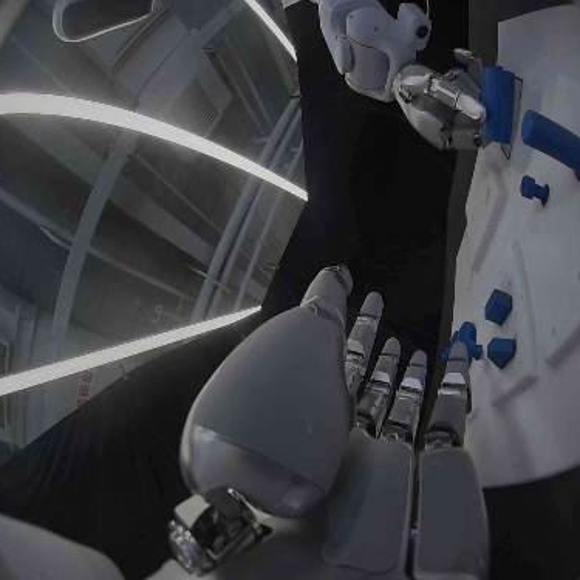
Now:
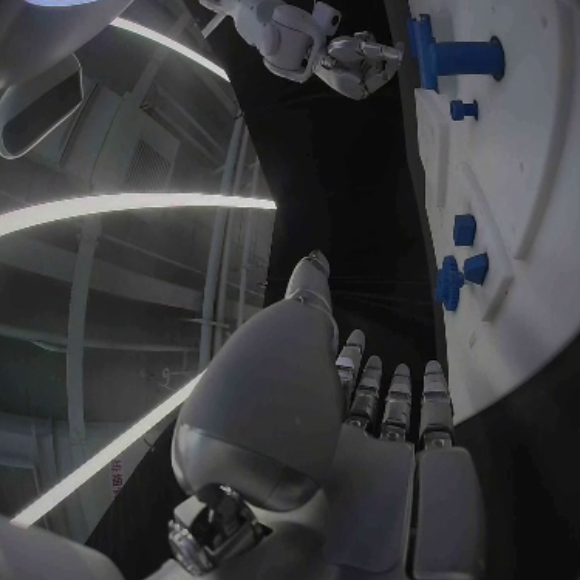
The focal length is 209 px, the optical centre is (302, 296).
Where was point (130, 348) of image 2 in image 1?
[131, 273]
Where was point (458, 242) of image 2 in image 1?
[489, 316]
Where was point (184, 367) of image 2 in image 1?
[177, 312]
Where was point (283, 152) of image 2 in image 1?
[329, 149]
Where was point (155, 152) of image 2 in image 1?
[206, 97]
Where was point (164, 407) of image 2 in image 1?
[148, 342]
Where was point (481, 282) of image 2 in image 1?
[501, 366]
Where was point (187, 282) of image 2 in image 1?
[203, 233]
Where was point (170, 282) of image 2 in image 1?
[187, 226]
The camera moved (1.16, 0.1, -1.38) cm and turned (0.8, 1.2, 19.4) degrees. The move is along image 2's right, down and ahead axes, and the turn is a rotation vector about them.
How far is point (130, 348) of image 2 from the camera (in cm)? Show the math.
Same point in image 1: (131, 273)
Lens distortion: too large to triangulate
Estimated depth ≈ 177.1 cm
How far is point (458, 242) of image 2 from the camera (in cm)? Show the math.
Same point in image 1: (489, 316)
Lens distortion: too large to triangulate
Estimated depth ≈ 14.2 cm
